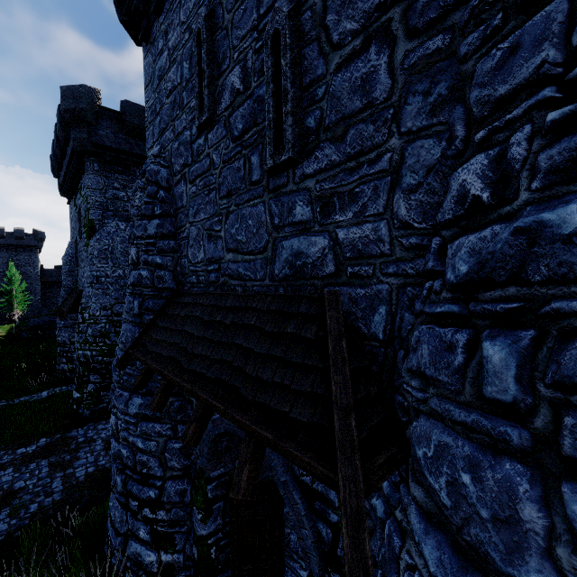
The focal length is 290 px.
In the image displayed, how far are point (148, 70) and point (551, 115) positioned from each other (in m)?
9.38

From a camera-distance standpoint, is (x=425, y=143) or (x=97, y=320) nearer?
(x=425, y=143)

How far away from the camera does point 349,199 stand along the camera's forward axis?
10.1 feet

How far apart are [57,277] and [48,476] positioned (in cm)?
5995

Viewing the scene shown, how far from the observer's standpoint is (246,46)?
14.3ft

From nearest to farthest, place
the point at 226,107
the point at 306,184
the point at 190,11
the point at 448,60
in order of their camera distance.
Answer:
the point at 448,60, the point at 306,184, the point at 226,107, the point at 190,11

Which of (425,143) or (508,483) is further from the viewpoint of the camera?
(425,143)

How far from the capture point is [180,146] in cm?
630

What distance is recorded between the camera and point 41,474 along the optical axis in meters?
10.3

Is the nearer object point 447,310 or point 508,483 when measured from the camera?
point 508,483

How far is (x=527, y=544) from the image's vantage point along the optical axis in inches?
56.6

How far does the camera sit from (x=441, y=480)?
189 cm

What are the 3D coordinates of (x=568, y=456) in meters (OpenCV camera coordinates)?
(1.32, 0.79, 1.36)

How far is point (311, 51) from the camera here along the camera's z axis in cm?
339

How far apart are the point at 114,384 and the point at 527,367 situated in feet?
26.9

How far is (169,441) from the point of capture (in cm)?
645

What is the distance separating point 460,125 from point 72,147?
65.7 ft

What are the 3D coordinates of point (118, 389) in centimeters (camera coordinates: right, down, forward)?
(-415, 248, 704)

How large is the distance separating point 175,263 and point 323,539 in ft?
18.3

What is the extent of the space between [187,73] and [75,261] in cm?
1931

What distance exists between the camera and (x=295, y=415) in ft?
8.39

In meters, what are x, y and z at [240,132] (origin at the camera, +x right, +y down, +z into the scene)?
(-0.76, -2.47, 4.56)

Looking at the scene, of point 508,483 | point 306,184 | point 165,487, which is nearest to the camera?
point 508,483
